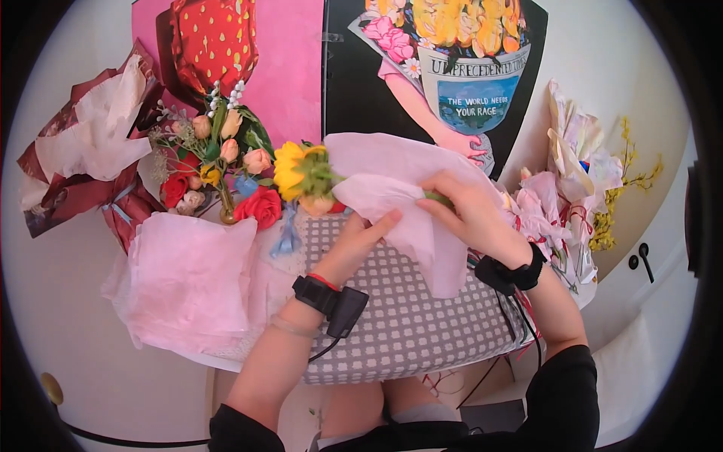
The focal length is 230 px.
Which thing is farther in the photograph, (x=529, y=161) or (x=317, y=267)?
(x=529, y=161)

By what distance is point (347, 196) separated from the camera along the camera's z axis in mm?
286

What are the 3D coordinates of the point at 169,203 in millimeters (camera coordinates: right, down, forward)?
(-380, -34, 370)

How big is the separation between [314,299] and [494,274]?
0.236 metres

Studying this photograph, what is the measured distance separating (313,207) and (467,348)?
0.327m

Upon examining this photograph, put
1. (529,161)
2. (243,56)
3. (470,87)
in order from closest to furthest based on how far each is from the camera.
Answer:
1. (243,56)
2. (470,87)
3. (529,161)

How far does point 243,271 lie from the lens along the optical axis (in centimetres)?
31.2

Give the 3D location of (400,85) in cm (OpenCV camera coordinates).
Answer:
(8.9, -24.7, 36.5)

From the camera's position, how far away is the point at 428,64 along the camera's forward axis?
0.333m

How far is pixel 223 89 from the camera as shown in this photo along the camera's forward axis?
0.341m

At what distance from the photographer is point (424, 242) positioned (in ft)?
0.896

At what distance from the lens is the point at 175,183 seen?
34.9 cm

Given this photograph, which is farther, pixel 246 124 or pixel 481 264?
pixel 246 124

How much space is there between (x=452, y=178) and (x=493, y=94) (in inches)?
11.95

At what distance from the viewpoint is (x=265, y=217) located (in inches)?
16.94

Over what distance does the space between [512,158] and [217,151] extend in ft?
2.135

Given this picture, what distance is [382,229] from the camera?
0.956 feet

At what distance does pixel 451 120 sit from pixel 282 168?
36.0 cm

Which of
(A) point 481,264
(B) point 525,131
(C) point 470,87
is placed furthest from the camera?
(B) point 525,131

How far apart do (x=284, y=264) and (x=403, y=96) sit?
1.246 ft

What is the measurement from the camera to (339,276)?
0.306 meters

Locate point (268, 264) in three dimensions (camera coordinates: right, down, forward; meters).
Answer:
(-0.150, 0.079, 0.393)

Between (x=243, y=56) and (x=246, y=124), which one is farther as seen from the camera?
(x=246, y=124)
